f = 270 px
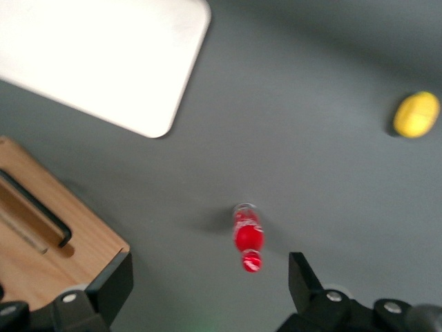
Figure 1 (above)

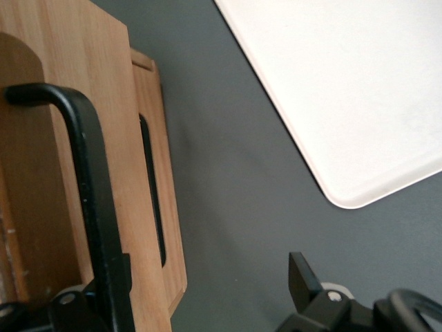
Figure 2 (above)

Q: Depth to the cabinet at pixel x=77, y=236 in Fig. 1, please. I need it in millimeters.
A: 491
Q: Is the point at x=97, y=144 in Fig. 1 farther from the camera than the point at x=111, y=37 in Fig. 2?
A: Yes.
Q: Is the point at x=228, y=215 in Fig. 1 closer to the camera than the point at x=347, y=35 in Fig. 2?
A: No.
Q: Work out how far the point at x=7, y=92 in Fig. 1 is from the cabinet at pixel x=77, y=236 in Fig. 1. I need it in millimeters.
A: 312
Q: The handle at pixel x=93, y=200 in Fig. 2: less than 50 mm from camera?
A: No.
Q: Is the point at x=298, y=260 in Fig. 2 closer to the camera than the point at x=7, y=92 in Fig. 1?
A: Yes.
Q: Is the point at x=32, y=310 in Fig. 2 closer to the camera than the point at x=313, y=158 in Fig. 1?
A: Yes.
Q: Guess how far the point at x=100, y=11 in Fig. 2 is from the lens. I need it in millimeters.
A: 190
